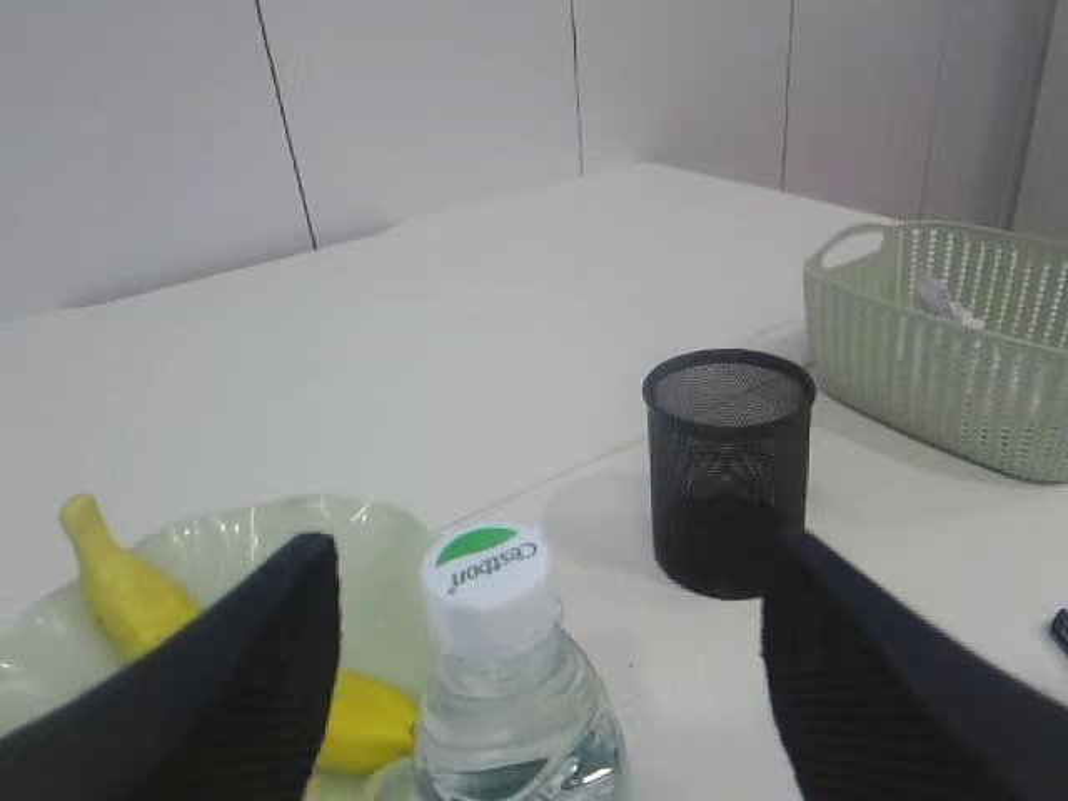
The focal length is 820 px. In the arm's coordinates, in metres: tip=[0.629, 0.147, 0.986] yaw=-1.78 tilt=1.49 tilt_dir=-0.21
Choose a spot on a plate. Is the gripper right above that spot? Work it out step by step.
Plate: at (57, 654)
Going straight down, the gripper lands: below the image
Offset right in the image ≈ -0.233 m
Offset up in the image ≈ 0.189 m
Image right, in the arm's axes = (cos(yaw), sin(yaw)) = (cos(-1.78), sin(-1.78)) = (-0.208, -0.978)
Image up, in the arm's axes = (-sin(yaw), cos(yaw)) = (0.978, -0.208)
Move = offset right × image right + offset up × image up = -0.233 × (-0.208, -0.978) + 0.189 × (0.978, -0.208) = (0.233, 0.189) m
Goal = tip + move = (0.629, 0.147) + (0.233, 0.189) = (0.862, 0.336) m
Distance to move = √(0.233² + 0.189²) = 0.300 m
Lined up (within 0.02 m)? 0.300 ≥ 0.02, so no
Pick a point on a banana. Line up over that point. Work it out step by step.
Banana: at (139, 608)
Going straight down, the gripper lands: below the image
Offset right in the image ≈ -0.195 m
Offset up in the image ≈ 0.198 m
Image right, in the arm's axes = (cos(yaw), sin(yaw)) = (cos(-1.78), sin(-1.78)) = (-0.208, -0.978)
Image up, in the arm's axes = (-sin(yaw), cos(yaw)) = (0.978, -0.208)
Move = offset right × image right + offset up × image up = -0.195 × (-0.208, -0.978) + 0.198 × (0.978, -0.208) = (0.234, 0.150) m
Goal = tip + move = (0.629, 0.147) + (0.234, 0.150) = (0.863, 0.297) m
Distance to move = √(0.234² + 0.150²) = 0.278 m
Already lined up (within 0.02 m)? 0.278 ≥ 0.02, so no
